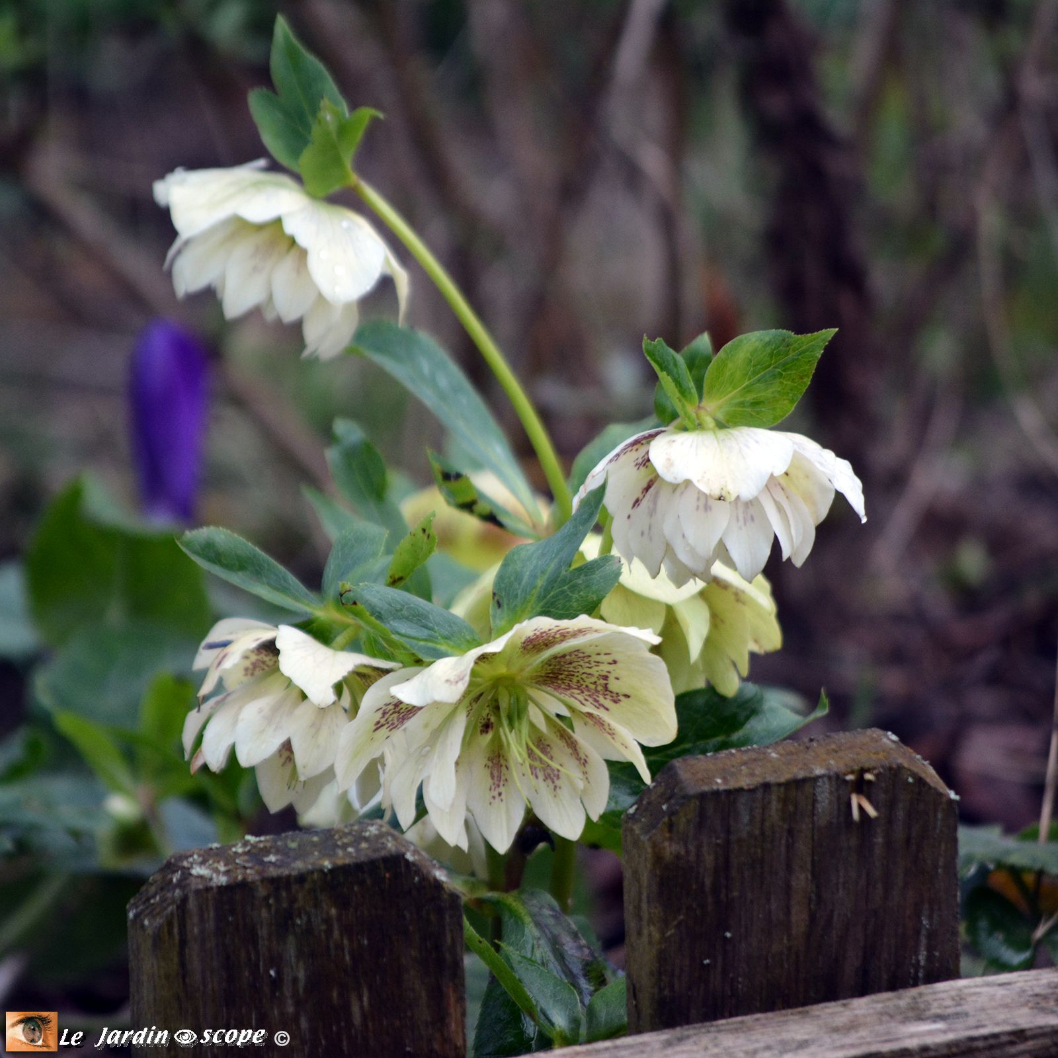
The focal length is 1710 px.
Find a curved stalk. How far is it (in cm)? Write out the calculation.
Pixel: (481, 344)
Endpoints: (354, 176), (570, 512)
Span in the image = sqrt((570 - 354)**2 + (512 - 176)**2) = 399 px
Actual span ~ 9.7 cm
Depth = focal length * actual span / span in the image = 1710 * 9.7 / 399 = 41.6 cm
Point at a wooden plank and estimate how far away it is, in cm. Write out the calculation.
Pixel: (788, 881)
Endpoints: (627, 928), (953, 826)
Span in the image = sqrt((953 - 627)**2 + (928 - 826)**2) = 342 px
Actual span ~ 7.2 cm
Depth = focal length * actual span / span in the image = 1710 * 7.2 / 342 = 36.0 cm
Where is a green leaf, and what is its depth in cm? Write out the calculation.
Pixel: (703, 740)
Endpoints: (581, 839), (824, 695)
Span in the image = sqrt((824 - 581)**2 + (839 - 695)**2) = 282 px
Actual span ~ 6.7 cm
Depth = focal length * actual span / span in the image = 1710 * 6.7 / 282 = 40.6 cm
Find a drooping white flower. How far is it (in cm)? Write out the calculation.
Pixel: (516, 728)
Endpoints: (338, 775), (668, 687)
Span in the image = sqrt((668 - 338)**2 + (775 - 687)**2) = 342 px
Actual span ~ 7.2 cm
Depth = focal length * actual span / span in the image = 1710 * 7.2 / 342 = 36.0 cm
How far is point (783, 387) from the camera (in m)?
0.358
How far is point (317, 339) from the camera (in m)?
0.400
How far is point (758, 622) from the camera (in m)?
0.408
